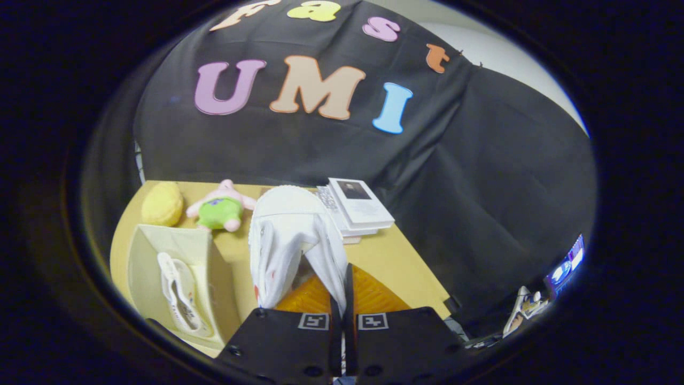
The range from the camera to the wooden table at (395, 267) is 52.3 cm.
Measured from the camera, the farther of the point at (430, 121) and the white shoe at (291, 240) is the point at (430, 121).
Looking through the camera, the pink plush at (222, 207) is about 38.4 cm away.
